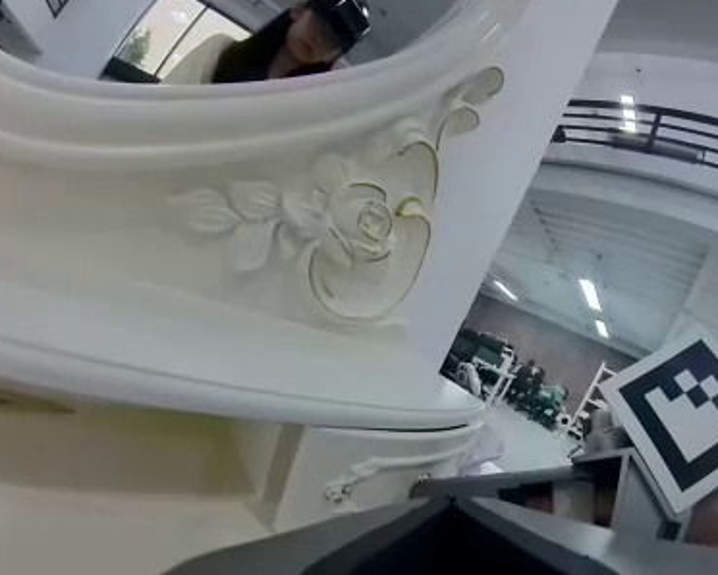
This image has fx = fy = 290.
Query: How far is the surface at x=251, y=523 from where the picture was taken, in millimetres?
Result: Judging by eye, the surface at x=251, y=523 is 142 millimetres from the camera.
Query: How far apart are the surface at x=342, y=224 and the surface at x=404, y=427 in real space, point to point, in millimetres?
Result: The surface at x=404, y=427 lies at a distance from the surface at x=342, y=224 of about 158 millimetres.
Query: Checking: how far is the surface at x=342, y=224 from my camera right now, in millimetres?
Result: The surface at x=342, y=224 lies at roughly 238 millimetres from the camera.
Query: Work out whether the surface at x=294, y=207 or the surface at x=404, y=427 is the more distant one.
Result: Between the surface at x=404, y=427 and the surface at x=294, y=207, the one that lies farther from the camera is the surface at x=294, y=207.
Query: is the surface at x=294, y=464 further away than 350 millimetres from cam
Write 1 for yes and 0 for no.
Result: 0
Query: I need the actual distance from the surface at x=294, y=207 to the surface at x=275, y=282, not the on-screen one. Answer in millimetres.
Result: The estimated distance from the surface at x=275, y=282 to the surface at x=294, y=207 is 59 millimetres.
